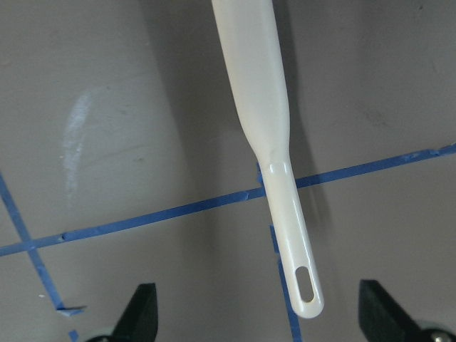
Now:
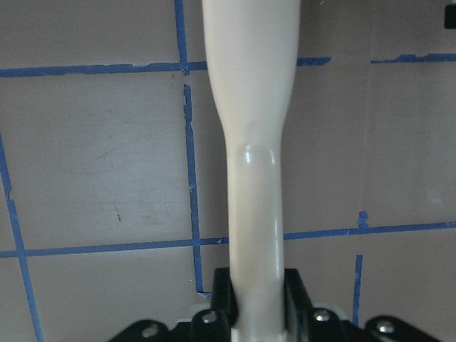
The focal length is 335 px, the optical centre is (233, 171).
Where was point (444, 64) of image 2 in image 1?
out of view
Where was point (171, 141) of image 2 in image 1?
out of view
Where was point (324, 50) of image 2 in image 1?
out of view
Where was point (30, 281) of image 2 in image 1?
out of view
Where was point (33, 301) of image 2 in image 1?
out of view
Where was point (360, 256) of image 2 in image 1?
hidden
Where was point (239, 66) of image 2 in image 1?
moved
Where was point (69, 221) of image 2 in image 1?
out of view
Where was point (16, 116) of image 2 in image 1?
out of view
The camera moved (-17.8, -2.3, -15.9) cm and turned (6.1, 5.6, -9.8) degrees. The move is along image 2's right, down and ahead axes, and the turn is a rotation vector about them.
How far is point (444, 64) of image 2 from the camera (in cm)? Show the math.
Match in image 1: out of view, so can't triangulate
Estimated depth ≈ 43.1 cm
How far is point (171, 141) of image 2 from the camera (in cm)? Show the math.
Match in image 1: out of view, so can't triangulate
Estimated depth ≈ 42.9 cm
